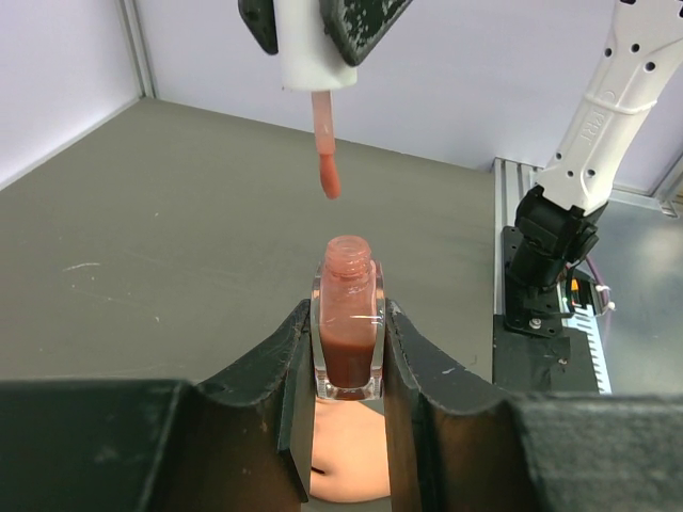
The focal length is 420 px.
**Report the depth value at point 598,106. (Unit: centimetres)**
37.8 cm

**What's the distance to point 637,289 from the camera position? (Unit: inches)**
22.6 in

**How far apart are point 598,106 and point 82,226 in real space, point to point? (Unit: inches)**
24.5 in

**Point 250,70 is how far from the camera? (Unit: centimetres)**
78.9 cm

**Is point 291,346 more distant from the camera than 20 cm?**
no

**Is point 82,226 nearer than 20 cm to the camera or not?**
no

